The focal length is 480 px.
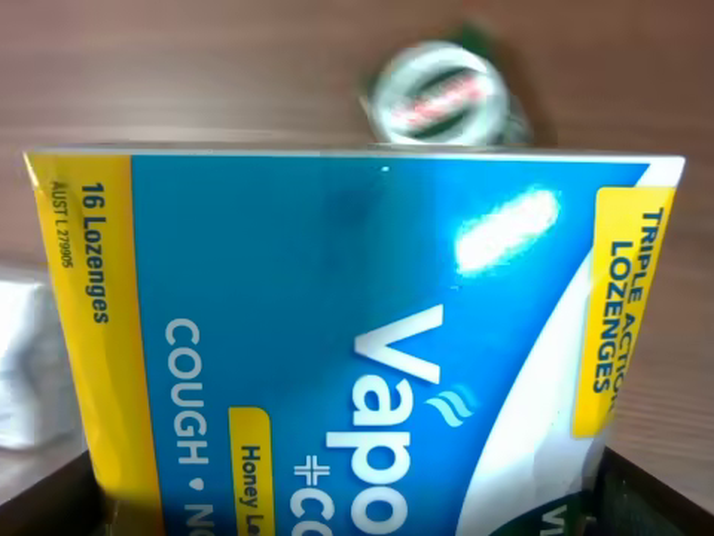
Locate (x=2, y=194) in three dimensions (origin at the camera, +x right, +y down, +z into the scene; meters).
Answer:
(-0.259, -0.054, 0.352)

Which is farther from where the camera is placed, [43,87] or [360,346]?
[43,87]

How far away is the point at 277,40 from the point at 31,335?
10.43 inches

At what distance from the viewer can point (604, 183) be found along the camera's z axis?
0.059m

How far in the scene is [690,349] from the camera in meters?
0.225

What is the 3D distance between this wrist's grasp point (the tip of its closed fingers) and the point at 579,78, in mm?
219

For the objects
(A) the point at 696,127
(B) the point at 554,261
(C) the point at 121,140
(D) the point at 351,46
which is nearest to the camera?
(B) the point at 554,261

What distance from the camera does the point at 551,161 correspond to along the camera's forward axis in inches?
2.28

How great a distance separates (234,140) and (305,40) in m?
0.072

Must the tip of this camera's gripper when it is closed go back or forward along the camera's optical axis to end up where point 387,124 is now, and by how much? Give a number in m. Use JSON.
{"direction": "forward", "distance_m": 0.145}

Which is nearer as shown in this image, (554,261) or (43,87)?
(554,261)

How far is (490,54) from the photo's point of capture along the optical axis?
247 mm

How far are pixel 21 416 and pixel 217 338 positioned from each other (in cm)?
38.0

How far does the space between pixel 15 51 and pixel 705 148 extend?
0.436m

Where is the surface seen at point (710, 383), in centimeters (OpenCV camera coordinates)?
(16.7, 5.4, 22.3)

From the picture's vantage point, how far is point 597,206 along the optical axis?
0.197ft

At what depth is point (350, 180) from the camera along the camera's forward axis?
57 mm

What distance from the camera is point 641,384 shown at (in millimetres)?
232

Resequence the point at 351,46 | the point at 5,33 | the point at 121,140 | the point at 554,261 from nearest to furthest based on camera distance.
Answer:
the point at 554,261, the point at 351,46, the point at 121,140, the point at 5,33

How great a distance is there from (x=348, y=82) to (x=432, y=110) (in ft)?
0.207

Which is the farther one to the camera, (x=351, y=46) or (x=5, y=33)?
(x=5, y=33)

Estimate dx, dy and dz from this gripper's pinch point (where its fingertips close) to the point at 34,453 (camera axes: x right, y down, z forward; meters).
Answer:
(-0.235, 0.100, 0.255)

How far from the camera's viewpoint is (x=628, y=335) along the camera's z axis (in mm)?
66

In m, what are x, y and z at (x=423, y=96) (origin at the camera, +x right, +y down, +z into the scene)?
(0.032, -0.083, 0.232)

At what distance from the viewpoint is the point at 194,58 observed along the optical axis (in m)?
0.300

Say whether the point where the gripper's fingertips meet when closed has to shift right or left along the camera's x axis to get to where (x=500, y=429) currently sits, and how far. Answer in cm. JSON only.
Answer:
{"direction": "right", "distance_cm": 1.9}

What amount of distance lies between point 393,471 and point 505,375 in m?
0.020
